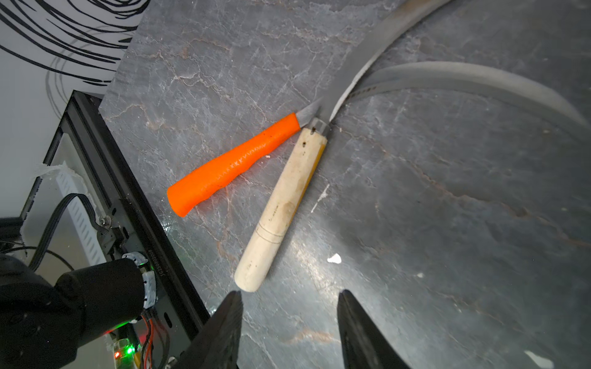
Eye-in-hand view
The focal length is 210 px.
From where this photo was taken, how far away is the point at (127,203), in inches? 10.3 in
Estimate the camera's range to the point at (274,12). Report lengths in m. 0.189 m
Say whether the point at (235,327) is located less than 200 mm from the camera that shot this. Yes
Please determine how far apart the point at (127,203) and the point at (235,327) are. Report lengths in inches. 10.1 in
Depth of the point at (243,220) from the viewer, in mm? 193 mm
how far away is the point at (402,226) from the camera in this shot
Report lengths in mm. 140 mm
